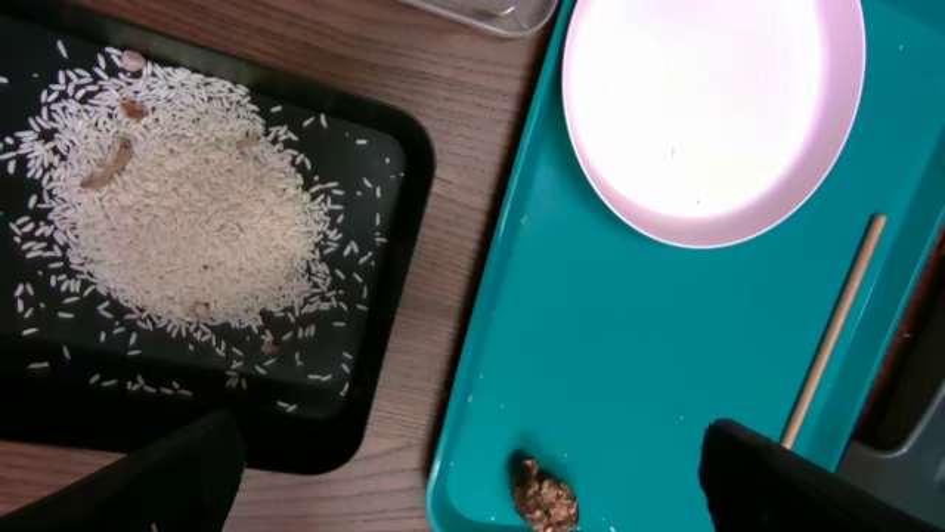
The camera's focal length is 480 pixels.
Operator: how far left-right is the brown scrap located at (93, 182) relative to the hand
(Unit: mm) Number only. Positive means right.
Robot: -180
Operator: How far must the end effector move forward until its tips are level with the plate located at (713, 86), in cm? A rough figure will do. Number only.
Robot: 23
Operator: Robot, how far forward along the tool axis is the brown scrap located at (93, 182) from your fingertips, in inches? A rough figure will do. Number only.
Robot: 6
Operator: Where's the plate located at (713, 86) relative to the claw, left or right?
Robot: right
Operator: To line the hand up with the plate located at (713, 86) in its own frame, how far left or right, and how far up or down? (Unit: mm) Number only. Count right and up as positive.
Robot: [141, 44]
